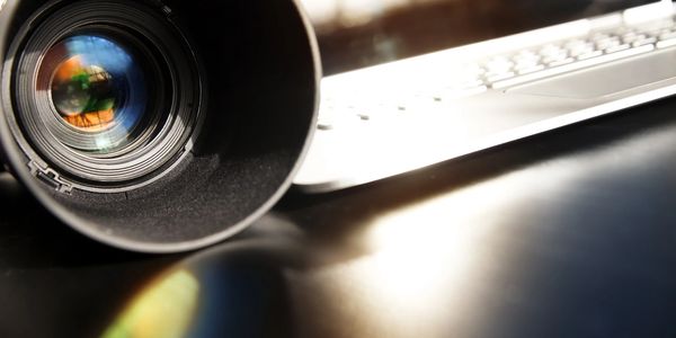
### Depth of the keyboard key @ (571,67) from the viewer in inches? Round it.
19 inches

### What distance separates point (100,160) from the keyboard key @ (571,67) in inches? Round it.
9 inches

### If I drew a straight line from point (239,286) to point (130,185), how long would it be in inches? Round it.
3 inches

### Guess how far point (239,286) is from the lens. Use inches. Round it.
15 inches

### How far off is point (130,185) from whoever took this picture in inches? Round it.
16 inches

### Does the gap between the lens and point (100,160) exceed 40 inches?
No

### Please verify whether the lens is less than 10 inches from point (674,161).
No

